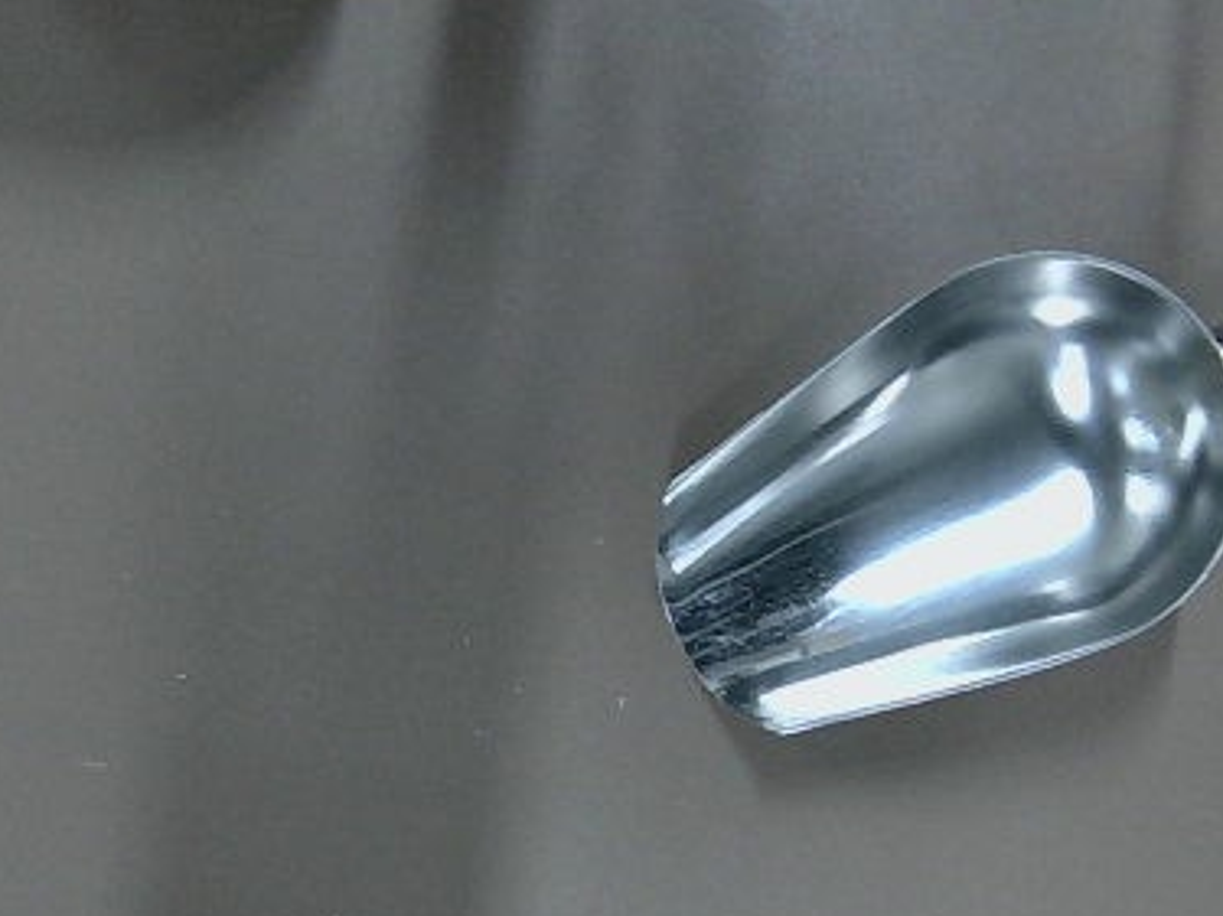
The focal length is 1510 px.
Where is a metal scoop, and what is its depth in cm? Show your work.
Position in the image: (1002, 487)
Opposite edges: (1045, 255), (1220, 553)
Span in pixels = √((1220 − 1045)² + (553 − 255)²) = 346 px
Real span ≈ 8.4 cm
Distance = focal length × real span / span in pixels = 1510 × 8.4 / 346 = 36.7 cm
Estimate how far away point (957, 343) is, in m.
0.37
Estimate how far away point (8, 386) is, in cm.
39.9
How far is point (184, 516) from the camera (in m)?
0.40
